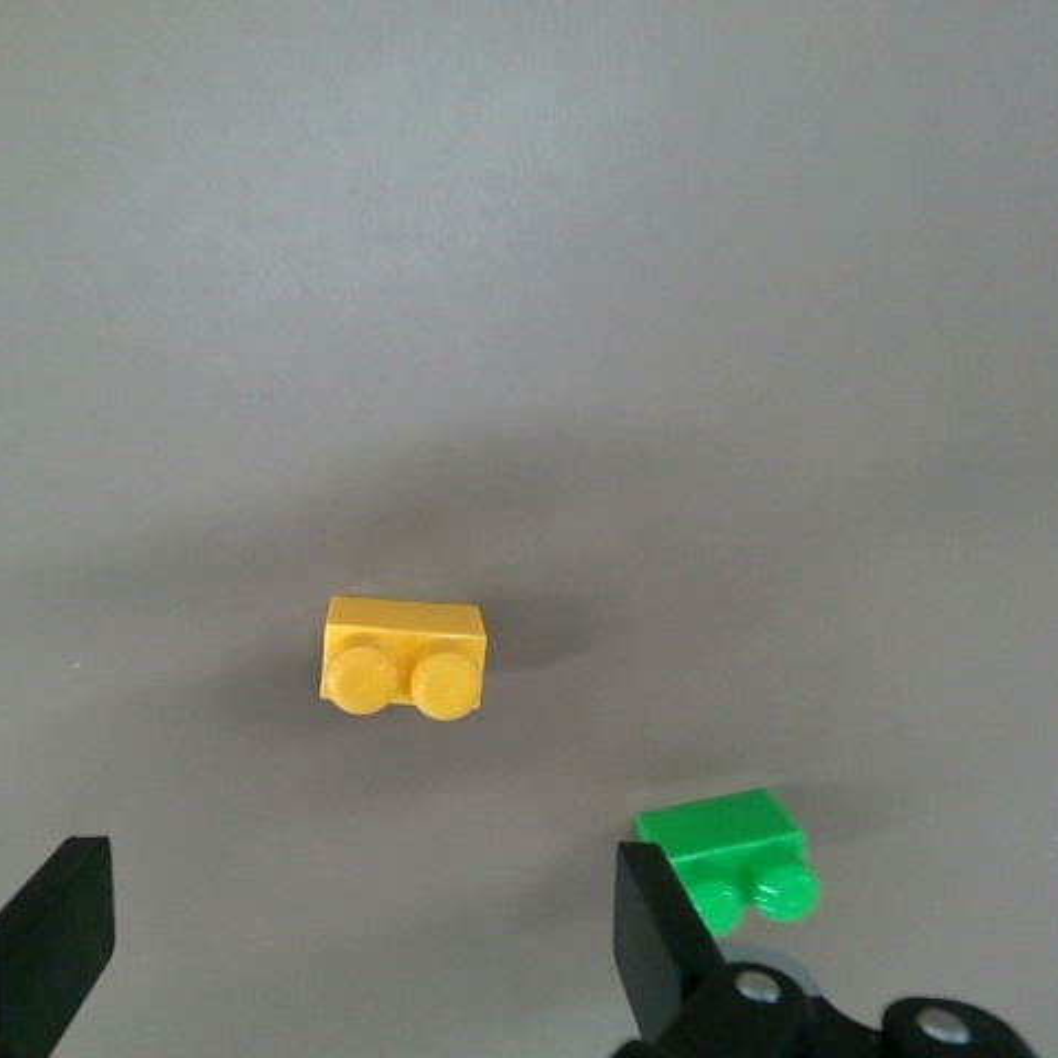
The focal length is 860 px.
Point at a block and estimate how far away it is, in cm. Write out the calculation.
Position in the image: (393, 651)
Edge pixels: (325, 652), (483, 664)
Size in pixels = √((483 - 325)² + (664 - 652)²) = 158 px
Actual size ≈ 6.0 cm
Depth = focal length × actual size / size in pixels = 860 × 6.0 / 158 = 32.7 cm
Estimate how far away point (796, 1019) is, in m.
0.098
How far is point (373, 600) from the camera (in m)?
0.353
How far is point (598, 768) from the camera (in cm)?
38.3
